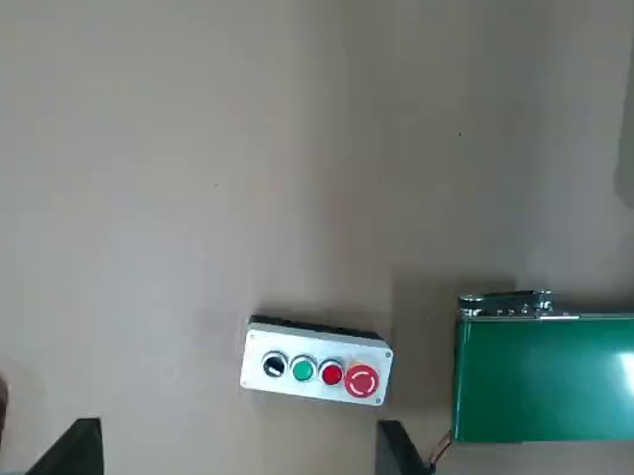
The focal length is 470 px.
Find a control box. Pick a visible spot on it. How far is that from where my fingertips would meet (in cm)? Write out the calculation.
Where the fingertips would meet: pixel (242, 427), depth ≈ 15.6 cm
Control box: pixel (339, 365), depth ≈ 52.9 cm
Forward = object depth − fingertip depth = 52.9 − 15.6 = 37.3 cm
Right of the fingertips ≈ 9.0 cm
Down from the fingertips ≈ 5.0 cm
Distance = √(forward² + right² + down²) = √(37.3² + 9.0² + 5.0²) = 38.7 cm
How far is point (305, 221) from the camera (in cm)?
57.6
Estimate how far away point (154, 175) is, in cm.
56.5
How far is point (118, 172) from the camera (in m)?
0.56
